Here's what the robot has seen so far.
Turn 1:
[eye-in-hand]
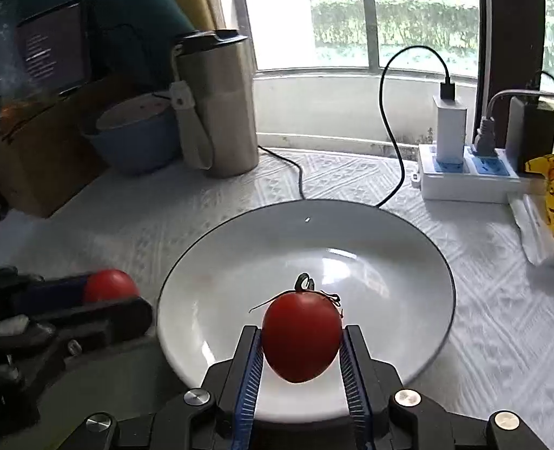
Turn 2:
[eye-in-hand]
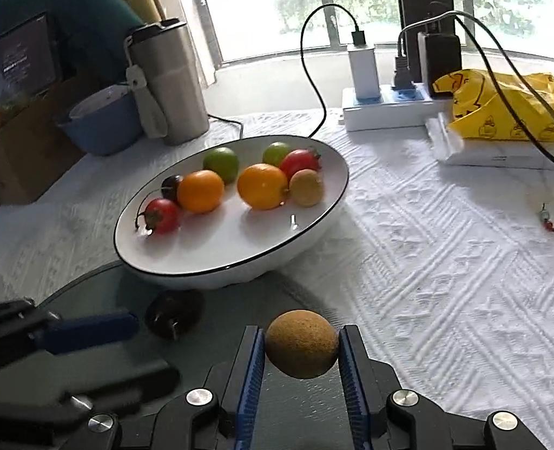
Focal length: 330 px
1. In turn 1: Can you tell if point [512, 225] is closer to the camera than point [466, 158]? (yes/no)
yes
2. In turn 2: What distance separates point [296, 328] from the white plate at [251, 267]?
Approximately 7.2 cm.
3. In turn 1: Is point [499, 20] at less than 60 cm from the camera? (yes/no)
yes
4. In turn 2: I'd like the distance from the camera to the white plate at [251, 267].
It's roughly 17.6 cm from the lens.
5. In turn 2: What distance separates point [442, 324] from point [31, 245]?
42.4 cm
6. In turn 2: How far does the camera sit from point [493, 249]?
I'd estimate 17.4 cm.
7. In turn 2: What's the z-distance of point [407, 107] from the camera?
I'd estimate 30.6 cm.
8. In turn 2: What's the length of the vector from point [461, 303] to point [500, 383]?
It comes to 5.0 cm.
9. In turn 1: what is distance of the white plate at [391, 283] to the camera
The camera is 20.5 cm from the white plate at [391, 283].
